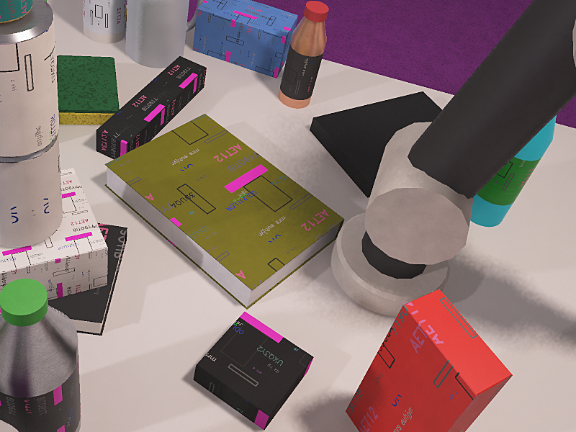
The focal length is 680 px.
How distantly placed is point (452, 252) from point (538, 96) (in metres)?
0.178

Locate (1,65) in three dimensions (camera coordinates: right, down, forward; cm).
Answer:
(-19.4, -10.2, 46.2)

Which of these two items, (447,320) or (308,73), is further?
(308,73)

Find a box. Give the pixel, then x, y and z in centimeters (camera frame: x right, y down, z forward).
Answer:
[253,369], at (-3.2, 14.2, 62.8)

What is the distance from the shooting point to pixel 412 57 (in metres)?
2.396

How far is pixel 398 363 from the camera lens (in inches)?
21.77

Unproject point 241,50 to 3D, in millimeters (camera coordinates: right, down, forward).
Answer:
(-67, -238, 983)

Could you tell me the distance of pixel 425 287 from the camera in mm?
731

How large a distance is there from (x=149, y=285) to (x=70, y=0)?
54.8 centimetres

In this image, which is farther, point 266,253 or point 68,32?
point 68,32

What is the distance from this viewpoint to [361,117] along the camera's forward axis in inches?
36.85

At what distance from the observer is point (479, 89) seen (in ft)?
1.882

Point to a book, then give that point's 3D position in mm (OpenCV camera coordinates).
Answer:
[224,207], at (-70, -9, 753)

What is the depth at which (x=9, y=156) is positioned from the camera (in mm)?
521

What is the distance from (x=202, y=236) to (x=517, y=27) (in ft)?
1.203

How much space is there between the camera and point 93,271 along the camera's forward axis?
2.102ft

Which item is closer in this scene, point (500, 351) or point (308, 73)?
point (500, 351)

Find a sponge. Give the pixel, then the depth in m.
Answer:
[86, 89], 0.857 m

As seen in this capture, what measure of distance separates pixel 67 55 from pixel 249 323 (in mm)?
466

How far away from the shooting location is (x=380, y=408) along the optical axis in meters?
0.595
